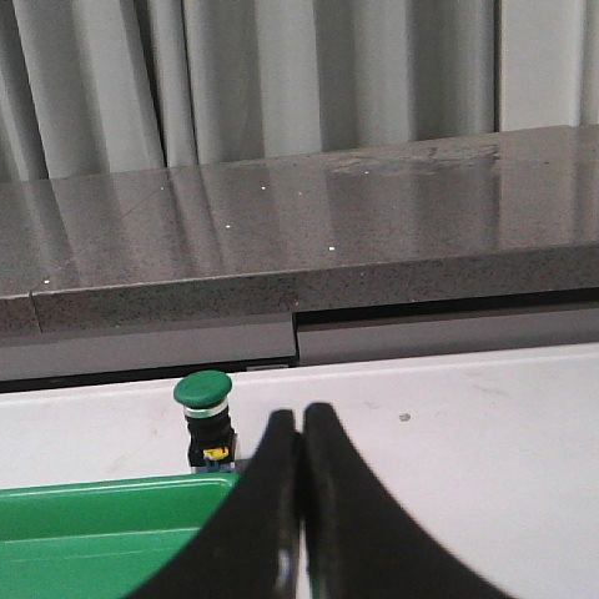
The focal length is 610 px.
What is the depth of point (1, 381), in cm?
59.0
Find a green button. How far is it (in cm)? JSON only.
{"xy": [206, 421], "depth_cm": 39.5}
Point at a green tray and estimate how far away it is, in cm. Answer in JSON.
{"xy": [64, 509], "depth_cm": 39.3}
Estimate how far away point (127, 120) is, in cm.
111.2
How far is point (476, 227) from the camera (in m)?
0.588
